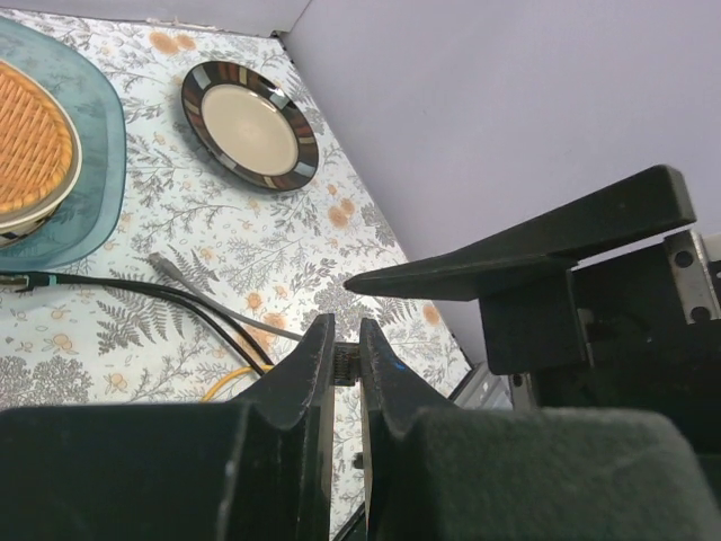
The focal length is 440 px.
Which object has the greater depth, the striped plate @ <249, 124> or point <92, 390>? The more distant is the striped plate @ <249, 124>.
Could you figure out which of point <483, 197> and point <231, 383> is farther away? Point <483, 197>, by depth.
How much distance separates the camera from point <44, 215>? Looks like 381 millimeters.
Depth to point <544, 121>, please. Roughly 646 millimeters.
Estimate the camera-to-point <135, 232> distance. 485 millimeters, roughly.
